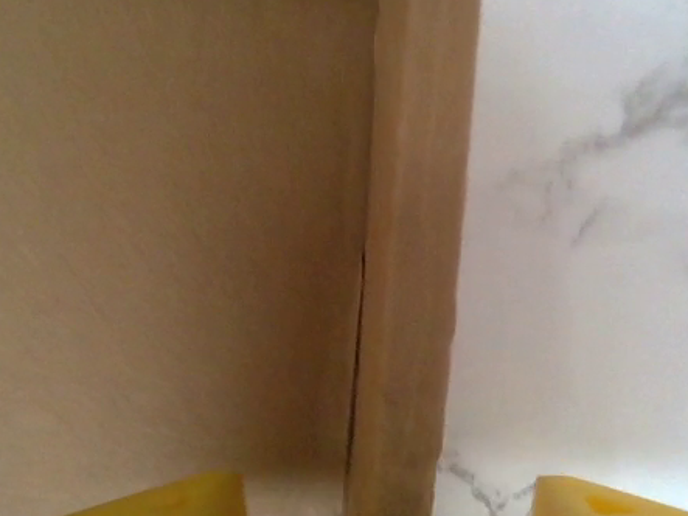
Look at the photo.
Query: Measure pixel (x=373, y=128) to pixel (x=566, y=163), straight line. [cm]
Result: 3.8
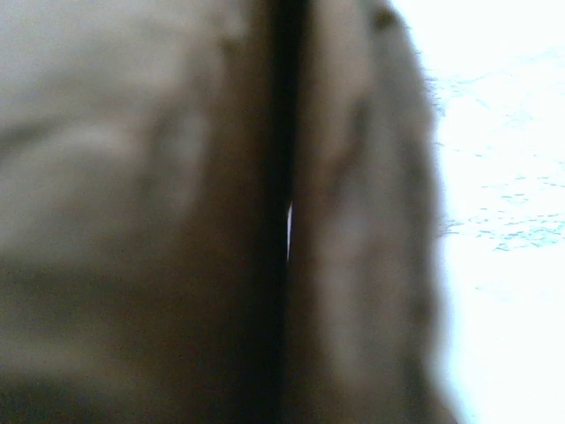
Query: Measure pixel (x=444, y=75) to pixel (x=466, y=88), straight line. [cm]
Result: 1.5
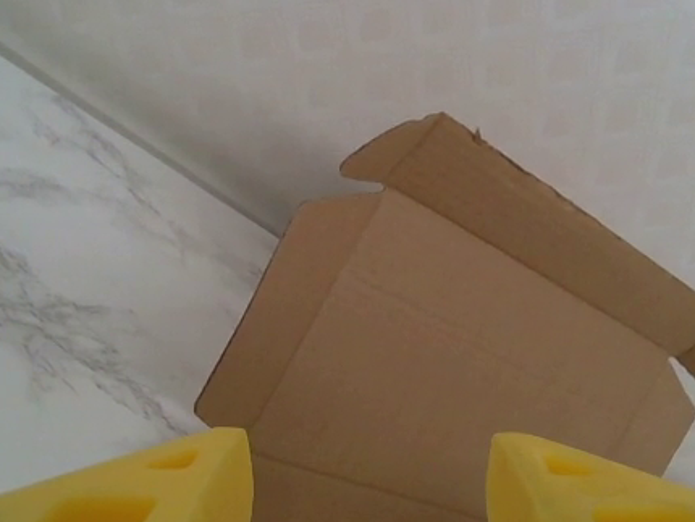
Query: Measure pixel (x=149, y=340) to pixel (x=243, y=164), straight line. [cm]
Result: 21.0
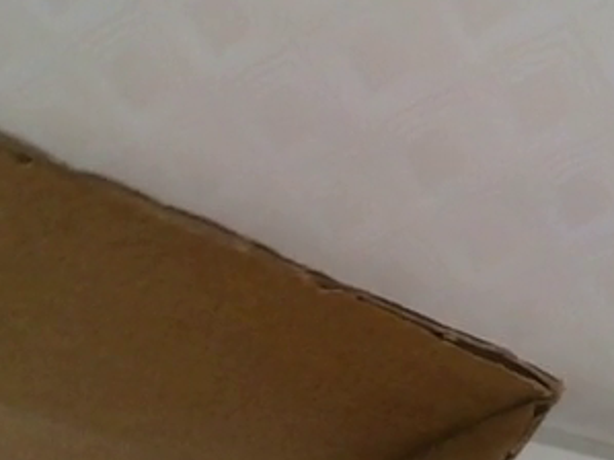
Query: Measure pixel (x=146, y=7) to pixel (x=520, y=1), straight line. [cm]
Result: 14.2
